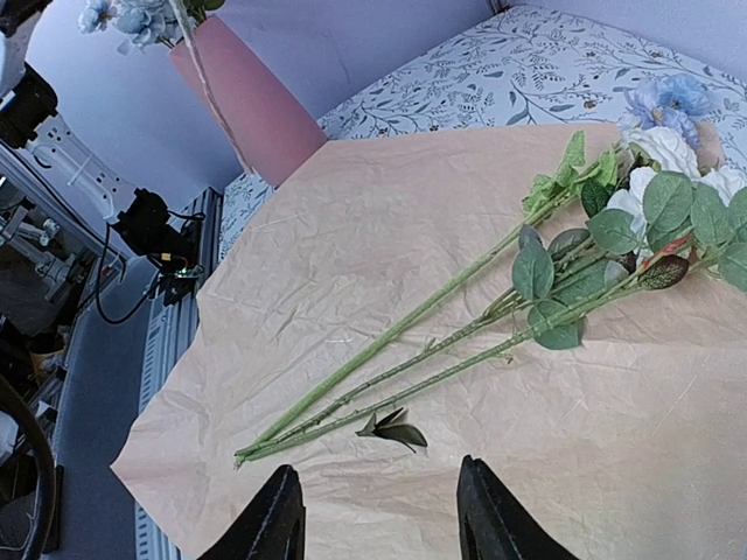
Turned upside down, would this picture show the green leaf at 532,273 on the gripper's right?

no

Quick one, camera's view: which side of the green leaf at 532,273 is closer to the gripper, right or left?

left

